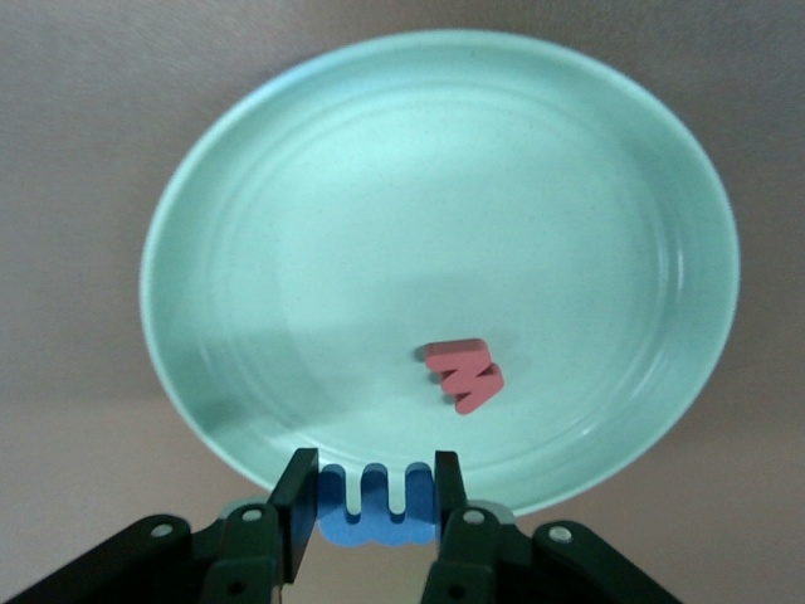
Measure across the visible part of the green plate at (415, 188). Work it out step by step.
True size ~ 18.8 cm
Edges: (141, 273), (738, 273)
Size in the image = 738 - 141 = 597 px
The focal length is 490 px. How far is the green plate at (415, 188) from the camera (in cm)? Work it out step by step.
Distance = focal length * true size / size in the image = 490 * 18.8 / 597 = 15.4 cm
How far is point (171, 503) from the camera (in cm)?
25.8
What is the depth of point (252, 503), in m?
0.120
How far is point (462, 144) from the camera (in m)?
0.155
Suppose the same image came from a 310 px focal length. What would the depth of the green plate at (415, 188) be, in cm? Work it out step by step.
Distance = focal length * true size / size in the image = 310 * 18.8 / 597 = 9.8 cm
